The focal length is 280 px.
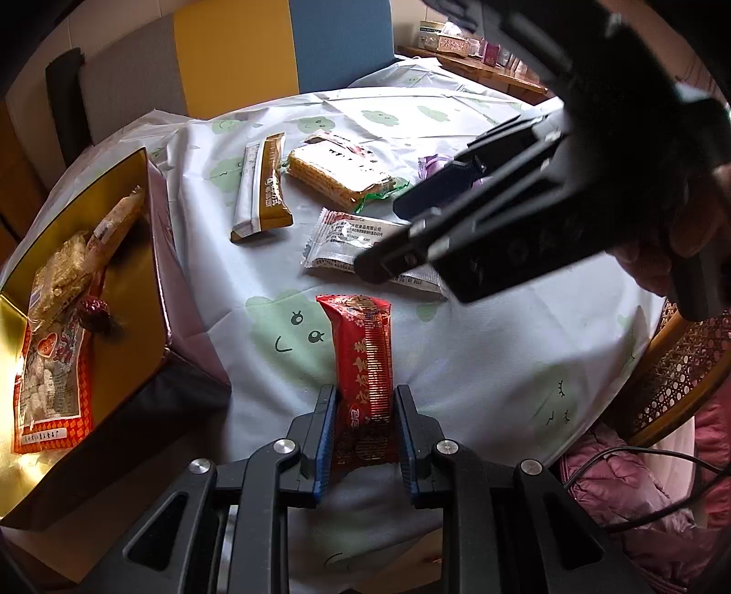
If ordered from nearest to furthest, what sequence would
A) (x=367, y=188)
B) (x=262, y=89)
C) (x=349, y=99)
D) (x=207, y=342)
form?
(x=207, y=342) → (x=367, y=188) → (x=349, y=99) → (x=262, y=89)

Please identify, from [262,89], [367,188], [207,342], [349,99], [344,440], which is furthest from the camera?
[262,89]

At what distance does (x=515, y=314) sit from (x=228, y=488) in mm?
169

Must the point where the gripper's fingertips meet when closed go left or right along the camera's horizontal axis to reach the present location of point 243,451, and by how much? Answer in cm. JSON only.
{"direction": "left", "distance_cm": 5.6}

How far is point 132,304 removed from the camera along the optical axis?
0.146 m

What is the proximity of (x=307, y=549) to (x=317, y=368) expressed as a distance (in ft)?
0.299

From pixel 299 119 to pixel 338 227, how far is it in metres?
0.241

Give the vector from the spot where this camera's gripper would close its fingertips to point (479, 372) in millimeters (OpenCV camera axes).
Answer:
(61, -7, 6)

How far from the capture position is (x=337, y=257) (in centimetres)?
15.5

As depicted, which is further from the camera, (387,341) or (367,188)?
(367,188)

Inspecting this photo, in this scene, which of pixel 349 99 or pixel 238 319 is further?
pixel 349 99

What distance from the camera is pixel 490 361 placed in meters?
0.140

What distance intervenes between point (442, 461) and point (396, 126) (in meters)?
0.358

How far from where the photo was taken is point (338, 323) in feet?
0.390

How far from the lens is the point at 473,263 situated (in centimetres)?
6.4

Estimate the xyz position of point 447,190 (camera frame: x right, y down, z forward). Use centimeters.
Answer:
(4.7, -7.1, 13.9)

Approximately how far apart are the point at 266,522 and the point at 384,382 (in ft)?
0.243

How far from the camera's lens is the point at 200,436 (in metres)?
0.115

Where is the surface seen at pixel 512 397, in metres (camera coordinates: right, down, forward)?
(0.080, 0.042, 0.131)

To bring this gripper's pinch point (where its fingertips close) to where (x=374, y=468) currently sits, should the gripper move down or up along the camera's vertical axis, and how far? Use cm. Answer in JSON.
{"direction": "down", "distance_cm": 3.2}

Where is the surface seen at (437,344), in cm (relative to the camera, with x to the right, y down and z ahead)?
(3.9, 1.3, 14.3)

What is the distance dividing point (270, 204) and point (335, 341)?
0.381 feet

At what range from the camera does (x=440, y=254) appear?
0.067 m

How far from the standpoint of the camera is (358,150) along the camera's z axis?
0.232m

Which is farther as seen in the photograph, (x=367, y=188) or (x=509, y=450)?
(x=367, y=188)

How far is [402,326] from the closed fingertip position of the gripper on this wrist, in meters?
0.040

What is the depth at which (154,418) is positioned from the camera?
0.085 meters
